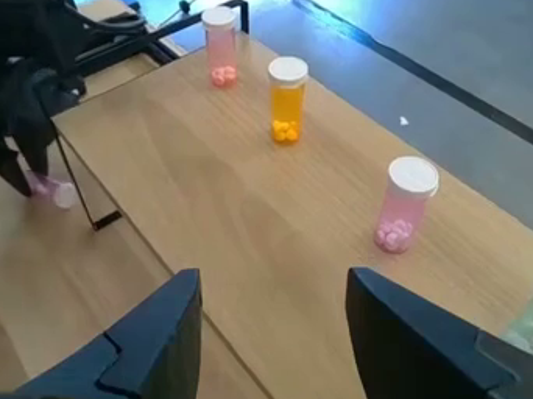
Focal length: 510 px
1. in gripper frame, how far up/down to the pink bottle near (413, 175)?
Down by 2.6 cm
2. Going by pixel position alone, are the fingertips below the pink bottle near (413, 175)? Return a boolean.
True
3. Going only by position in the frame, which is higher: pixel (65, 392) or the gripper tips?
The gripper tips
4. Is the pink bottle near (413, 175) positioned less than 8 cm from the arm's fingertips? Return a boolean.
False
